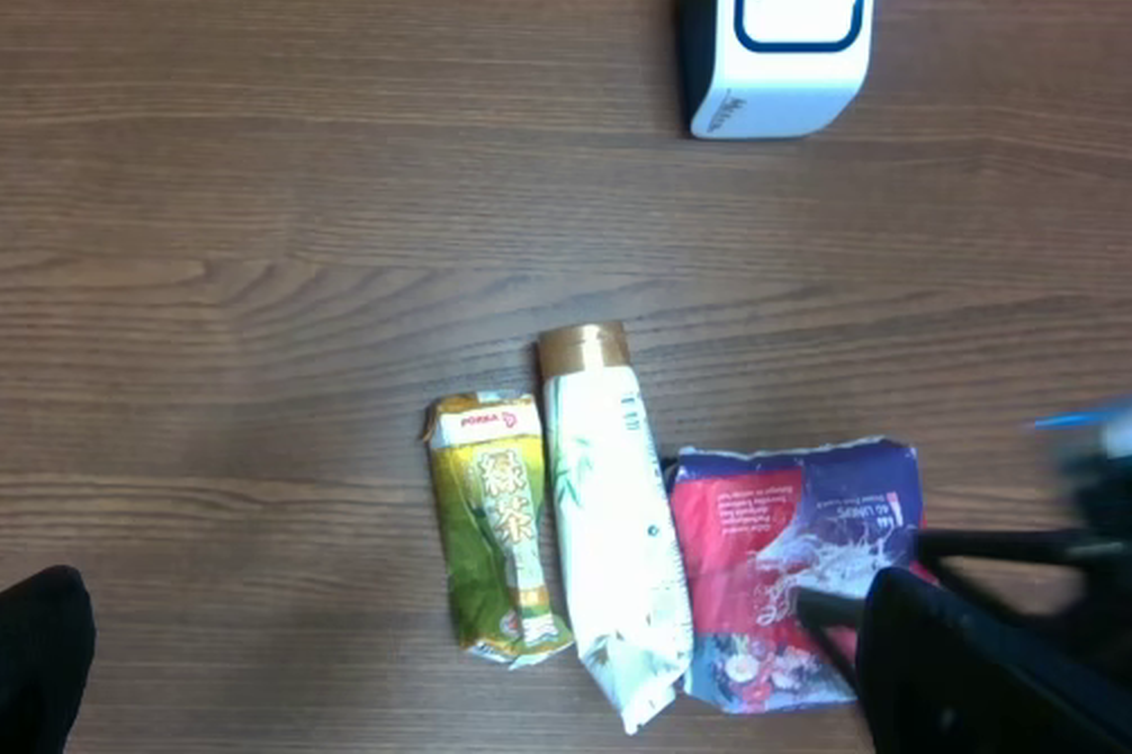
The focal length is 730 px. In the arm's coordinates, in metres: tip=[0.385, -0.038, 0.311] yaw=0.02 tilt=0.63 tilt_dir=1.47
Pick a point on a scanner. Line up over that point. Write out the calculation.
Scanner: at (779, 28)
Going straight down, the gripper lands at: (407, 507)
Offset right in the image ≈ 0.194 m
Offset up in the image ≈ 0.259 m
Image right, in the arm's axes = (cos(yaw), sin(yaw)) = (cos(0.02), sin(0.02)) = (1.000, 0.020)
Image up, in the arm's axes = (-sin(yaw), cos(yaw)) = (-0.020, 1.000)
Move = offset right * image right + offset up * image up = 0.194 * (1.000, 0.020) + 0.259 * (-0.020, 1.000) = (0.189, 0.263) m
Target = tip + move = (0.385, -0.038) + (0.189, 0.263) = (0.574, 0.225) m
Length of the move = sqrt(0.189^2 + 0.263^2) = 0.324 m
Lined up before moving (within 0.02 m)? 0.324 >= 0.02, so no
